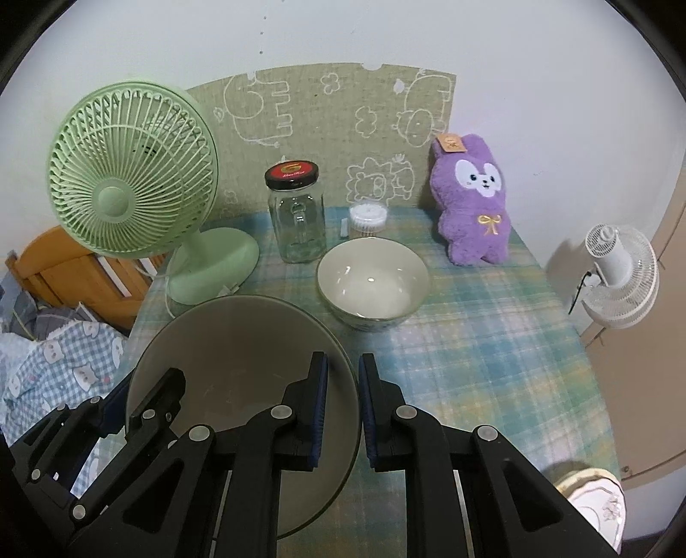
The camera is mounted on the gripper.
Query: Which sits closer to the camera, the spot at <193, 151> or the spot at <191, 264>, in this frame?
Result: spot at <193, 151>
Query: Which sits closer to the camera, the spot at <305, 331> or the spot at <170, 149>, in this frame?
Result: spot at <305, 331>
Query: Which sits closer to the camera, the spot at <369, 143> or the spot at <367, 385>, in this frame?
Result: spot at <367, 385>
